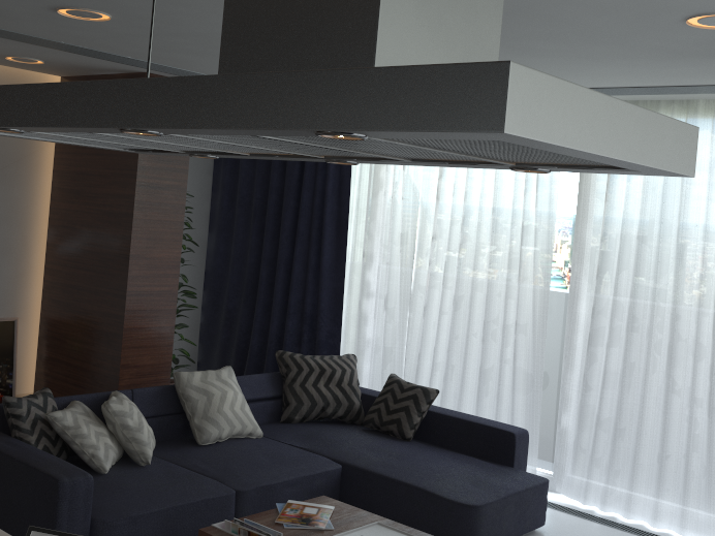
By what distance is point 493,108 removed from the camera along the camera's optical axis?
76cm

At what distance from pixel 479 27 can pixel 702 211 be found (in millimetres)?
4761

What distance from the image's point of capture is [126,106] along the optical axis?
107 centimetres

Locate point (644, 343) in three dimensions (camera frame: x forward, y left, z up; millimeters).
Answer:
(5684, -1739, -453)

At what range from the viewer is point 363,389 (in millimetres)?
6328

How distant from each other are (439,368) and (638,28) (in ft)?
11.5

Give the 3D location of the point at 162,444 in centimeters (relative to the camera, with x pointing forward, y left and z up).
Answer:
(522, 111, -100)

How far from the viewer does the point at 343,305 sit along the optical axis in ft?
23.7

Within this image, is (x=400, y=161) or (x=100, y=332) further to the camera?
(x=100, y=332)

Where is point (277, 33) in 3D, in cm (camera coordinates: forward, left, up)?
(105, 9, 27)

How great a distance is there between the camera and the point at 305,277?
291 inches

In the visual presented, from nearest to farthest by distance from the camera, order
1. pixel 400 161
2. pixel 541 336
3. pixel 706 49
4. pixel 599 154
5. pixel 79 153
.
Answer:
pixel 599 154 < pixel 400 161 < pixel 706 49 < pixel 541 336 < pixel 79 153

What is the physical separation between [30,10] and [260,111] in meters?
3.80

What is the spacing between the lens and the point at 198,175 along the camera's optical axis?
7.95 m

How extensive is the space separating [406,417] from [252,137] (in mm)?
4852

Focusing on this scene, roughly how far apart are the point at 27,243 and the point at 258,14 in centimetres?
626

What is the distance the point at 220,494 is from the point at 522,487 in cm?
169

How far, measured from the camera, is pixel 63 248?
6.70 m

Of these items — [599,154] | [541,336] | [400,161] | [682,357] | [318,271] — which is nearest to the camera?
[599,154]

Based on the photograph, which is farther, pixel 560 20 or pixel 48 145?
pixel 48 145

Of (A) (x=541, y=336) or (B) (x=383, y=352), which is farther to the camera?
(B) (x=383, y=352)

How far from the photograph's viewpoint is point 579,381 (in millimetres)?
5957

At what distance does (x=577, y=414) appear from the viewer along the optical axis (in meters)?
5.94
